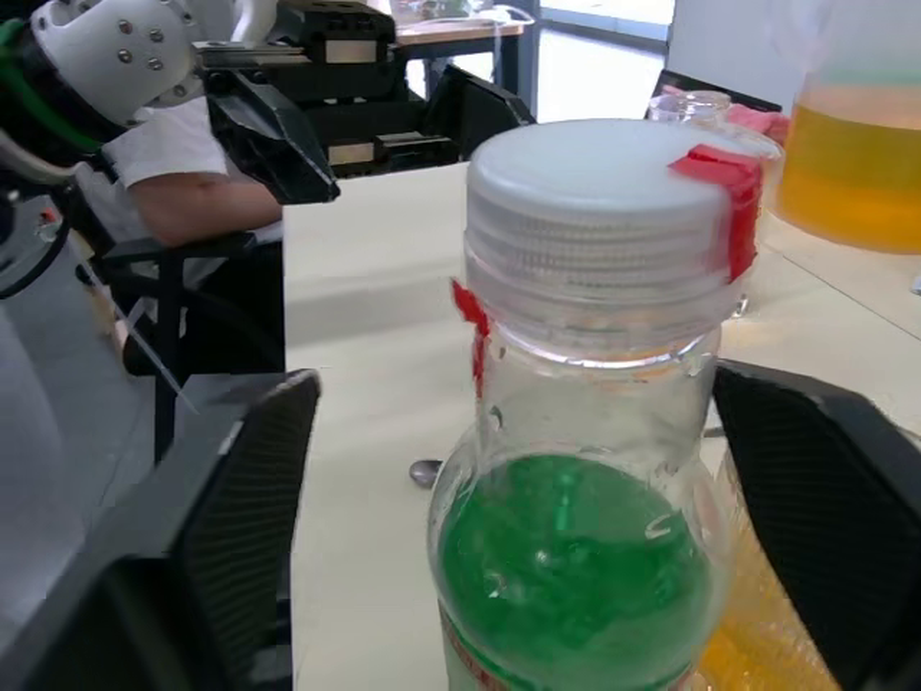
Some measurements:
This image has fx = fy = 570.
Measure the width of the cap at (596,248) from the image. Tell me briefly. The physical width of the cap at (596,248) comes out to 3.1cm.
